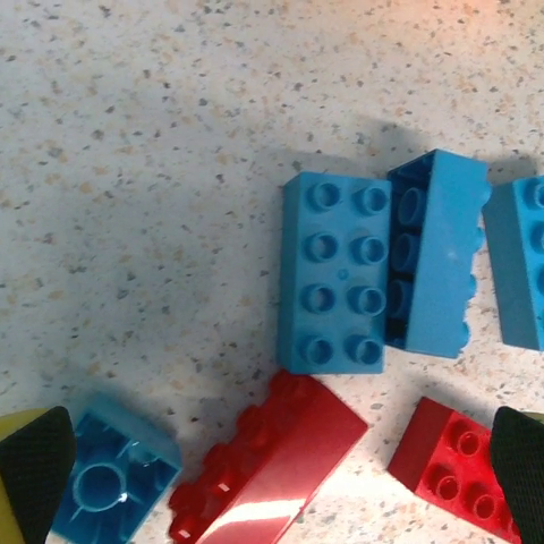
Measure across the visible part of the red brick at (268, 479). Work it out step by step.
True size ≈ 3.2 cm
Endpoints: (224, 442), (303, 509)
Size in pixels = √((303 - 224)² + (509 - 442)²) = 104 px
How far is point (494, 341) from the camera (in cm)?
17.6
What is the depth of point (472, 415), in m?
0.173
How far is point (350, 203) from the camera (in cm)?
14.1
